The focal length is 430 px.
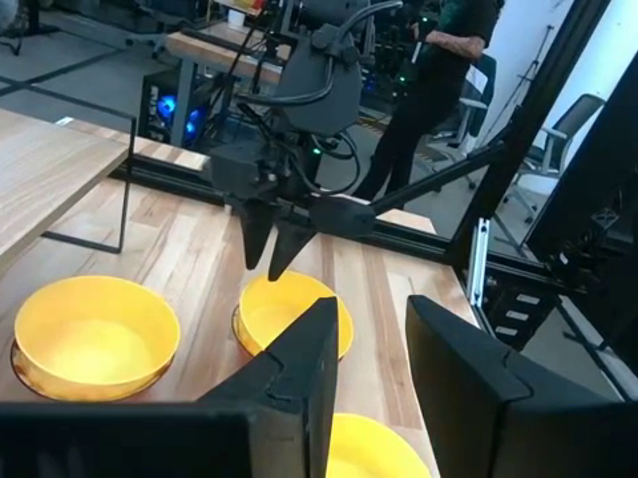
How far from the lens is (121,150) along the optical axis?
468 mm

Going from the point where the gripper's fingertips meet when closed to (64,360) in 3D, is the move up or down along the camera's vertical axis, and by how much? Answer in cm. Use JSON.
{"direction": "down", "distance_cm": 8.1}

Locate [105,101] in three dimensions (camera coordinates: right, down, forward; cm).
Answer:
(-153.1, -98.9, 315.1)

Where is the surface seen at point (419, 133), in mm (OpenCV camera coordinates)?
(507, -532, 2154)

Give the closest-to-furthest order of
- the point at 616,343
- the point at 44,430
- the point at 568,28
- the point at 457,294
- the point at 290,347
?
the point at 44,430
the point at 290,347
the point at 568,28
the point at 457,294
the point at 616,343

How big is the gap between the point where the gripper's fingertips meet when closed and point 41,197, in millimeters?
347

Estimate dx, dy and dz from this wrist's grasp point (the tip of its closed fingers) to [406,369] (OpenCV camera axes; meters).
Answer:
(0.093, 0.141, 0.415)

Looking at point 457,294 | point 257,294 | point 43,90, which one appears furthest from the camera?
point 43,90

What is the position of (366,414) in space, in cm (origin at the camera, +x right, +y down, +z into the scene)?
(5.0, 18.5, 44.7)

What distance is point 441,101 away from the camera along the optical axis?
206.9cm

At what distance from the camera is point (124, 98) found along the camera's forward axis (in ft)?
10.867

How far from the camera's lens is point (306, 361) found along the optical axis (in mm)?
70

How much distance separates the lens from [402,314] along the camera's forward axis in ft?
2.033

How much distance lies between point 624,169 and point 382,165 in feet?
5.148

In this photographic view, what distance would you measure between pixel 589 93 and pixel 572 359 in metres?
2.322

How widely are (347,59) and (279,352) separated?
0.946ft

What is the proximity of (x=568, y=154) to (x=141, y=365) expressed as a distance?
3777 mm

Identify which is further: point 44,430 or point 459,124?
point 459,124

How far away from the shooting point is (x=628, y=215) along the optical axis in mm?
748

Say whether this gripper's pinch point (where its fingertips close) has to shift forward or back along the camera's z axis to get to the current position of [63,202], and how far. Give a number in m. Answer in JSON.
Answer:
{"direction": "forward", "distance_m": 0.249}

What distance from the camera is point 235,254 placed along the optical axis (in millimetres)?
627

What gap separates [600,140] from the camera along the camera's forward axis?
2.770 m

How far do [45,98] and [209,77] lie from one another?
4.451ft

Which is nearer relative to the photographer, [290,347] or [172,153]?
[290,347]

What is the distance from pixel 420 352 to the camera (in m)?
0.092

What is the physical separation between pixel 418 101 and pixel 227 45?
3.089 feet

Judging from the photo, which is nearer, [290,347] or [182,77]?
[290,347]
